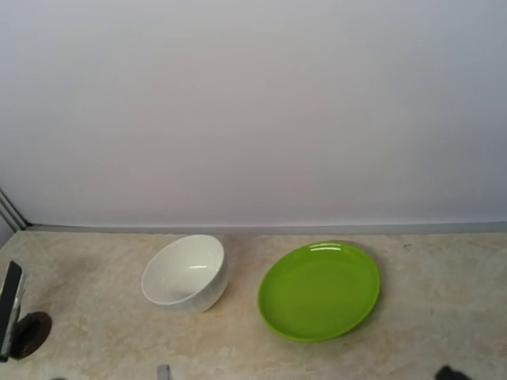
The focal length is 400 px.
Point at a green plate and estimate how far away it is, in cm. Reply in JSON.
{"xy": [319, 292], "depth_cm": 48.3}
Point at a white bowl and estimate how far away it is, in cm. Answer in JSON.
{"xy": [185, 276], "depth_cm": 55.4}
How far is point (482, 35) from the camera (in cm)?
36.0
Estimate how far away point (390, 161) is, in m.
0.495
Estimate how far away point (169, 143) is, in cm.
61.0
